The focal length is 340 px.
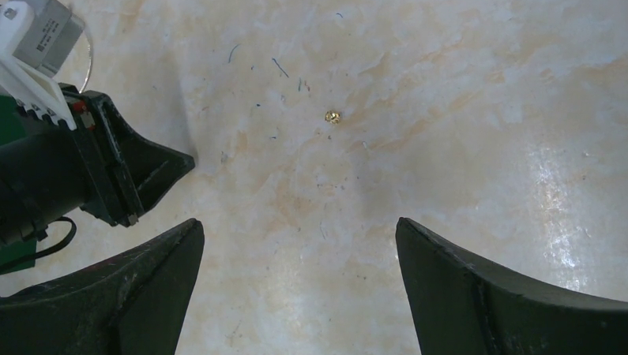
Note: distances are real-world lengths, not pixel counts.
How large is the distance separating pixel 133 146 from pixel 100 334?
0.214 meters

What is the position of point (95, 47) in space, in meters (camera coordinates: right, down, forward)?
(-0.261, -0.155, 0.398)

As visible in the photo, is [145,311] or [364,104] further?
[364,104]

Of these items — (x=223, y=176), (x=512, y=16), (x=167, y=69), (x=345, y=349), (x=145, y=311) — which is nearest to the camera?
(x=145, y=311)

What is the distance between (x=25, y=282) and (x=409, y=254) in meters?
0.578

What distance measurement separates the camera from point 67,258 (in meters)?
0.435

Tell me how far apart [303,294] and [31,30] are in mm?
264

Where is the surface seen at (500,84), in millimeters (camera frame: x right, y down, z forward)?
(129, -64, 236)

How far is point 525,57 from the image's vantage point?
230 millimetres

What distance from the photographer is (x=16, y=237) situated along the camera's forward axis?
0.673ft

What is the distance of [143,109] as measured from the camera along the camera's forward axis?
0.371 m

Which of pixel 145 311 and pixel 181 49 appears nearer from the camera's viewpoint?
pixel 145 311

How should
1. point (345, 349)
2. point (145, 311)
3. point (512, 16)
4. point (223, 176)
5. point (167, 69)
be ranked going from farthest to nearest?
point (167, 69), point (223, 176), point (345, 349), point (512, 16), point (145, 311)

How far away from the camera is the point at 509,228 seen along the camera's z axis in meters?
0.237

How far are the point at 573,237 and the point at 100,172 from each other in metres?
0.317

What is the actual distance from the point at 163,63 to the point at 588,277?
0.407 meters

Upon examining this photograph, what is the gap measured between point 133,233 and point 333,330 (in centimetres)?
25.1

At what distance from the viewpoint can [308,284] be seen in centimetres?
29.9

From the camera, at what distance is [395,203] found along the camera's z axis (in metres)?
0.268

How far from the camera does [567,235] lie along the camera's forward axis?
224 millimetres

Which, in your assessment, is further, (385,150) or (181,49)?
(181,49)

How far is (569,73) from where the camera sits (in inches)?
8.69

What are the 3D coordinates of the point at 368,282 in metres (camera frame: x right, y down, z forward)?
(0.044, 0.086, 0.278)
